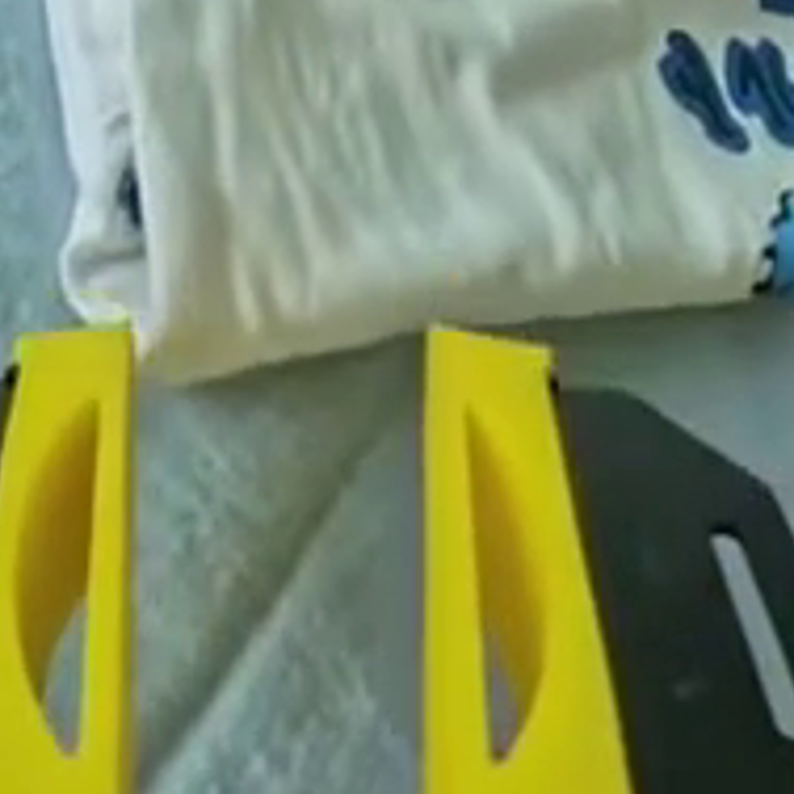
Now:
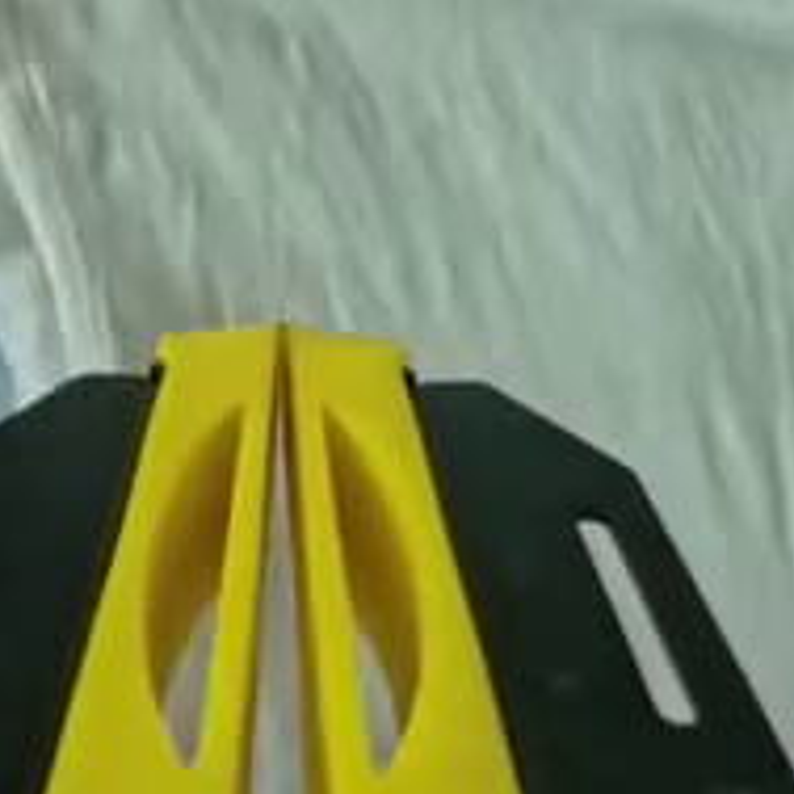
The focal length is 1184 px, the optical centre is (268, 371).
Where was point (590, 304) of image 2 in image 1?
out of view
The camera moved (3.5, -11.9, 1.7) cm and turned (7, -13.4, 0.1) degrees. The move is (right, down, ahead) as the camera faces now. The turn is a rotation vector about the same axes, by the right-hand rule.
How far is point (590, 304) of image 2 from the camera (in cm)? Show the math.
Match in image 1: out of view, so can't triangulate
Depth by eye ≈ 26.1 cm
